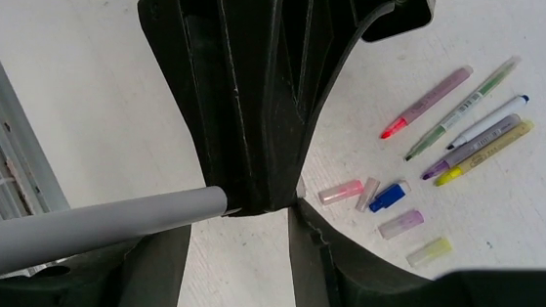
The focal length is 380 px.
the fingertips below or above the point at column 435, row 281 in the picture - Above
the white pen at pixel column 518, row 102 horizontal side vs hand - Right
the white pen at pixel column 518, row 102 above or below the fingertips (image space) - Above
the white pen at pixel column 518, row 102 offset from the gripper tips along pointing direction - 18.9 centimeters
